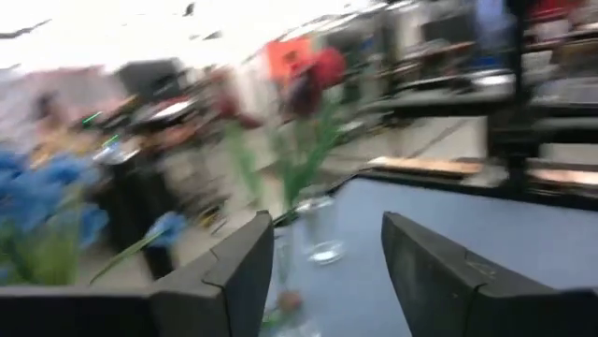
Seen from the camera, point x=175, y=139 lies further off than point x=160, y=276 by about two hundred three centimetres.
Measured point to point, point x=536, y=273 and point x=166, y=199 are two hundred fifty-seven centimetres apart.
Along the camera's viewing axis, point x=398, y=239 is nine centimetres out.
From where the picture was taken, point x=166, y=199 is about two hundred fifty-two centimetres away.
The distance from the camera to point x=536, y=273 is forty-one centimetres.
